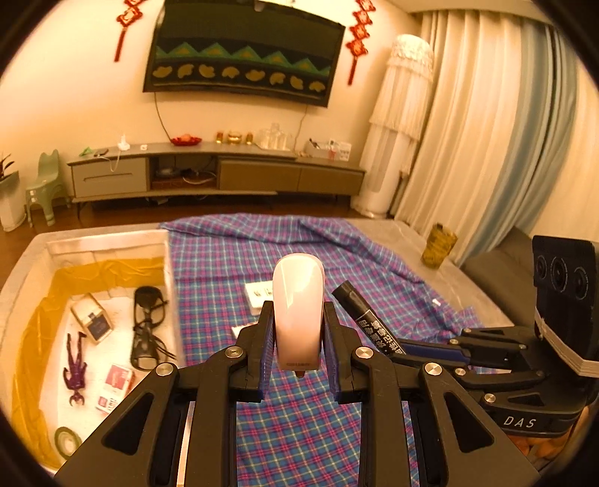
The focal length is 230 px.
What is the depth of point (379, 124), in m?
1.609
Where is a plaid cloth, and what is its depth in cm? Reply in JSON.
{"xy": [296, 438], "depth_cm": 19.6}
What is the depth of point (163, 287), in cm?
32.0
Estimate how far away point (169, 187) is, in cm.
132.5
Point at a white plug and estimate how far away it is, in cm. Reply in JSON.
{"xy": [298, 278], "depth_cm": 10.9}
